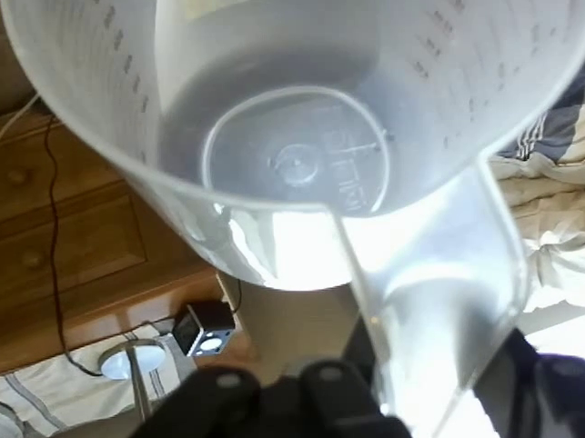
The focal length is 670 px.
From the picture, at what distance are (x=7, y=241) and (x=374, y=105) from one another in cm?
132.3

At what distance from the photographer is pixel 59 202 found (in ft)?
4.784

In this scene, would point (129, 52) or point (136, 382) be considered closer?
point (129, 52)

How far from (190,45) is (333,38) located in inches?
2.01

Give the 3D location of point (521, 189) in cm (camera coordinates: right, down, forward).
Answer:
(45.6, -5.8, 132.2)

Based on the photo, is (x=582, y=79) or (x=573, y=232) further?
(x=573, y=232)

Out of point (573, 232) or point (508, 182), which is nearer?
point (508, 182)

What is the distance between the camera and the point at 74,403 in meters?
1.484

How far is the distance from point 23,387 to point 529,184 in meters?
1.099

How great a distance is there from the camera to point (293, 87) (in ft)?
0.833

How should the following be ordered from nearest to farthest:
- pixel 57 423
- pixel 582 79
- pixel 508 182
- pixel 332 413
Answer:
pixel 332 413 < pixel 582 79 < pixel 508 182 < pixel 57 423

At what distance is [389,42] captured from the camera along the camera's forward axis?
0.234 meters

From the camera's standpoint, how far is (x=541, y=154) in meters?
1.247

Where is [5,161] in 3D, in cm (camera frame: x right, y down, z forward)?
(-64.7, -12.9, 153.2)

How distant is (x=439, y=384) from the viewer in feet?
0.460

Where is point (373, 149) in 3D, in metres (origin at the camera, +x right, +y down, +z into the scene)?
(0.030, -0.026, 0.248)

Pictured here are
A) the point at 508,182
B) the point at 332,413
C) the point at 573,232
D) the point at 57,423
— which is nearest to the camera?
the point at 332,413

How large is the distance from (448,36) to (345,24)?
44 mm

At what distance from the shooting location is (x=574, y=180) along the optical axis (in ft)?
4.468

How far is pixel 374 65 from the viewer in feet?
0.798

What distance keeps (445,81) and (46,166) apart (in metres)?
1.429

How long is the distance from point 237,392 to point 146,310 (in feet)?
4.117

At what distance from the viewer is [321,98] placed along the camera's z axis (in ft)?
0.832
